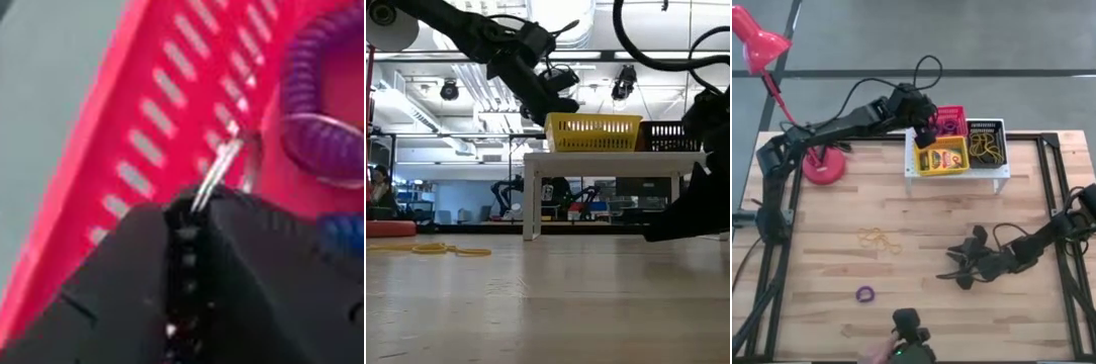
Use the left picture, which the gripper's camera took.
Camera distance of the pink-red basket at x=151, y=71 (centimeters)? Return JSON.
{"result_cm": 14.7}
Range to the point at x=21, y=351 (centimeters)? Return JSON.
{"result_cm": 6.4}
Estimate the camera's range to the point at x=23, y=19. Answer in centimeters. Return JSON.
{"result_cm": 161.8}
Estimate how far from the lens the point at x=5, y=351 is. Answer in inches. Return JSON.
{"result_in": 2.5}
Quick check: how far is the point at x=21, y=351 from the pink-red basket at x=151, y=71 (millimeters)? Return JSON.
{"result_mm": 91}
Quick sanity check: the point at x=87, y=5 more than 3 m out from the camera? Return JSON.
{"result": false}
